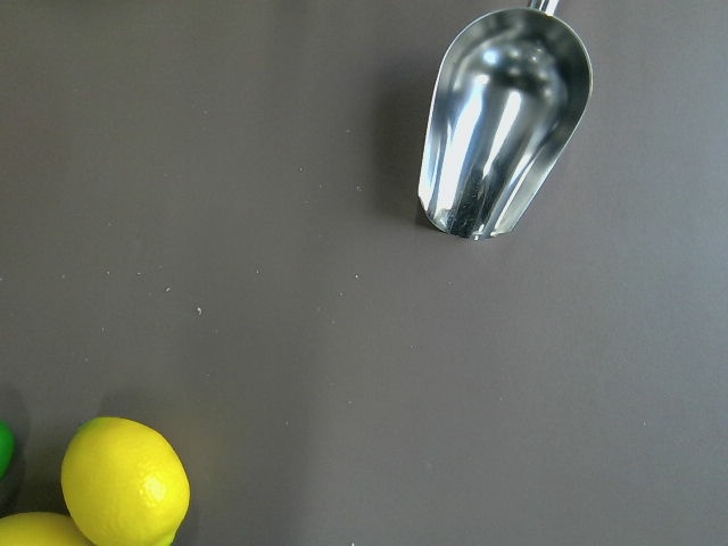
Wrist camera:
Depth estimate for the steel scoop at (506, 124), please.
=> 36.3 cm
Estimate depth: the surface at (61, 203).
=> 38.2 cm
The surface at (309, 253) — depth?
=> 37.3 cm
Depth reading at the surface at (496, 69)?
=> 35.6 cm
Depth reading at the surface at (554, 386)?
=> 35.9 cm
